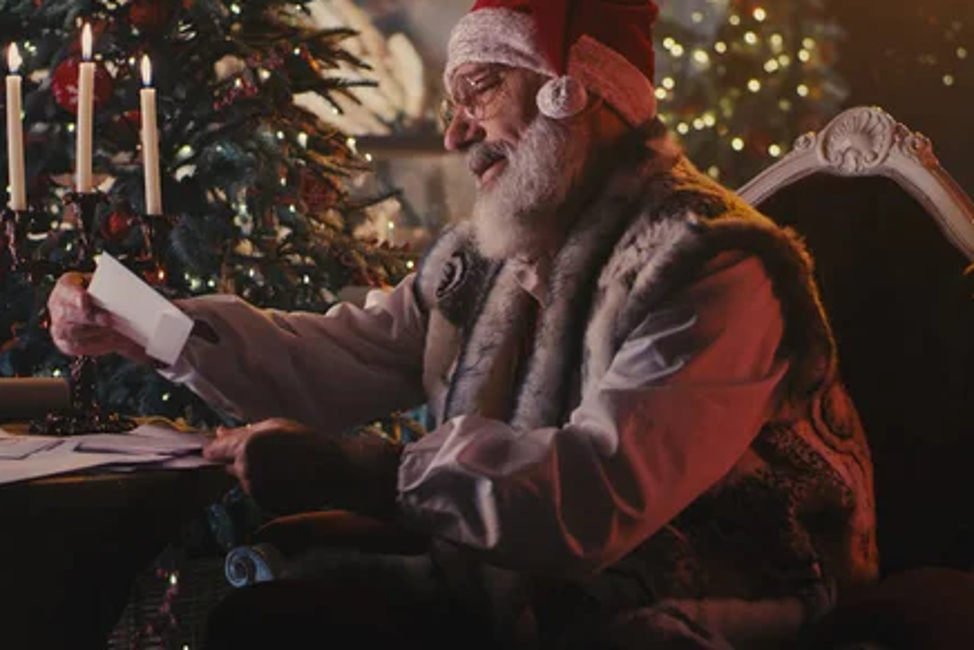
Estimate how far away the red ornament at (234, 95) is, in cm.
351.3
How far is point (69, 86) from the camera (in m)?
3.38
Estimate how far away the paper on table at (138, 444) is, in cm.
196.7
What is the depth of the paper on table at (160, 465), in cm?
185.6
